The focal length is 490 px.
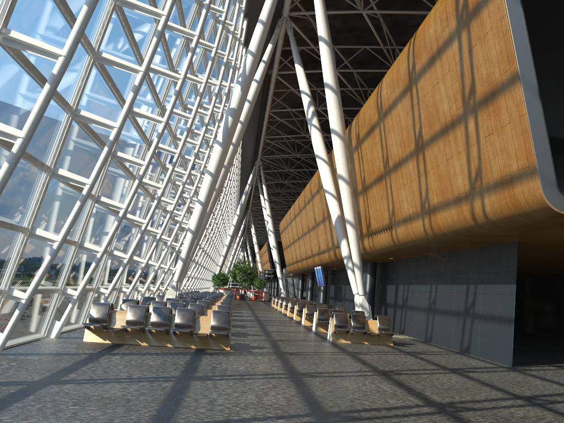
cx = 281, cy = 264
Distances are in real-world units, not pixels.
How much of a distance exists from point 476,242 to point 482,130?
397 cm

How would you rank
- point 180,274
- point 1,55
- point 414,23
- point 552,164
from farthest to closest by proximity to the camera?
point 414,23 → point 180,274 → point 552,164 → point 1,55

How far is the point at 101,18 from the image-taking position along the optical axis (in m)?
8.58

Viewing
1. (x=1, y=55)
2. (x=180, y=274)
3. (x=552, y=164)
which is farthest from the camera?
(x=180, y=274)

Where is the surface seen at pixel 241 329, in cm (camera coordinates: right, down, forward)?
(-139, 223, 1669)

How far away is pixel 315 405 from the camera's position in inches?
248

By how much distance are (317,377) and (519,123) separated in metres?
5.57

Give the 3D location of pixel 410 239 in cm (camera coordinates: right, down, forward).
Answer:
(381, -74, 1440)

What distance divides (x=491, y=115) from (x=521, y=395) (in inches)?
200

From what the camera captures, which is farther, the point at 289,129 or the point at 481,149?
the point at 289,129

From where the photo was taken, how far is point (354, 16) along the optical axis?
91.5ft

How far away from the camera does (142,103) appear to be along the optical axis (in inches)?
493

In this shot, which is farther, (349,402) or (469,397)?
(469,397)

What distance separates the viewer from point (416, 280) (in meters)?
18.3

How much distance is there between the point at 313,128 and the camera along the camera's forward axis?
2190 centimetres

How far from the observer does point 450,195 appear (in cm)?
1124

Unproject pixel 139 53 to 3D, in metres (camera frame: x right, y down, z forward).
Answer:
(-3.18, -4.68, 10.80)

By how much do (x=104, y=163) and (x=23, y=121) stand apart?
1.58m

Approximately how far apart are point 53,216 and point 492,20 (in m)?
8.84

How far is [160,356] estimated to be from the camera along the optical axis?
9483 millimetres

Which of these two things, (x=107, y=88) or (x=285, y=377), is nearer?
(x=285, y=377)

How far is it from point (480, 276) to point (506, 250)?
1.42 m

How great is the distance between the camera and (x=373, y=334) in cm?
1441
